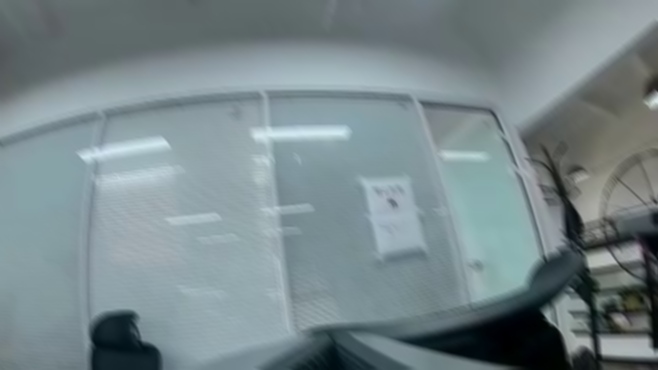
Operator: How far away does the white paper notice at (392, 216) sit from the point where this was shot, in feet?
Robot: about 5 feet
